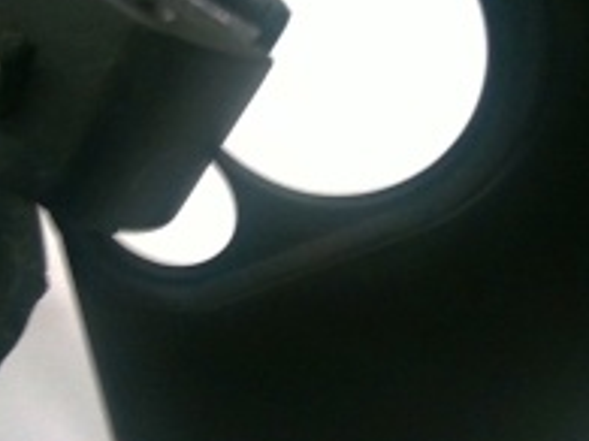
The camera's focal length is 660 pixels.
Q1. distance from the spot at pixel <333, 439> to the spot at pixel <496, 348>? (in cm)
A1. 2.6 centimeters.

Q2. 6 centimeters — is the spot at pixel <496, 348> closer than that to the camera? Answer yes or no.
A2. No.

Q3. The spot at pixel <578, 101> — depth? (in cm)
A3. 6.7 centimeters.

